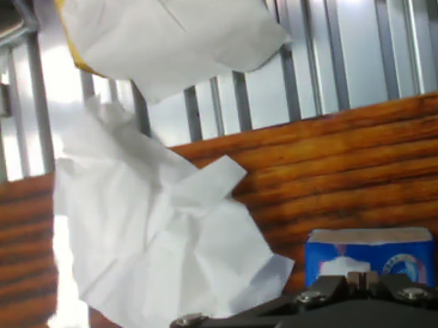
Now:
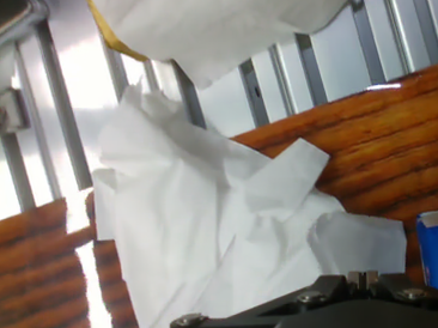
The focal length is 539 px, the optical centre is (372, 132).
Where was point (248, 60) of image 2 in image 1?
[192, 87]
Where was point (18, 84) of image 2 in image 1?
[7, 81]
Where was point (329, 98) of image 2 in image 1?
[253, 126]
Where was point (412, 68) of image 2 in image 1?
[323, 111]
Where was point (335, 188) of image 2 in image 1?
[247, 199]
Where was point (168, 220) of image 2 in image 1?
[107, 207]
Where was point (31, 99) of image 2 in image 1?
[16, 94]
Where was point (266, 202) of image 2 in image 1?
[187, 202]
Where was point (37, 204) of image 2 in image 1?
[9, 179]
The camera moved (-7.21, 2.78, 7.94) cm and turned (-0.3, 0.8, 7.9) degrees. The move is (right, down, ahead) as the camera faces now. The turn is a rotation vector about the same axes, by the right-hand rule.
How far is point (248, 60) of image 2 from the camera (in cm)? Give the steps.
Match in image 1: (192, 87)
Lens distortion: small
Without the rotation = (192, 87) rotated by (0.3, -0.8, -7.9) degrees = (179, 110)
Disparity in x = 179 − 248 = -69 px
Pixels from centre = 179 − 372 = -193 px
Depth = (focal length × move right − pixels from centre × move ahead) ÷ disparity = (539 × (-7.21) − (-193) × 7.94) ÷ (-69) = (-3886.19 − (-1532.42)) ÷ (-69) = -2353.77 ÷ (-69) = 34.1 cm
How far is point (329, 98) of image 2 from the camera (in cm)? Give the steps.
Match in image 1: (253, 126)
Lens distortion: small
Without the rotation = (253, 126) rotated by (0.3, -0.8, -7.9) degrees = (245, 140)
Disparity in x = 245 − 329 = -84 px
Pixels from centre = 245 − 372 = -127 px
Depth = (focal length × move right − pixels from centre × move ahead) ÷ disparity = (539 × (-7.21) − (-127) × 7.94) ÷ (-84) = (-3886.19 − (-1008.38)) ÷ (-84) = -2877.81 ÷ (-84) = 34.3 cm
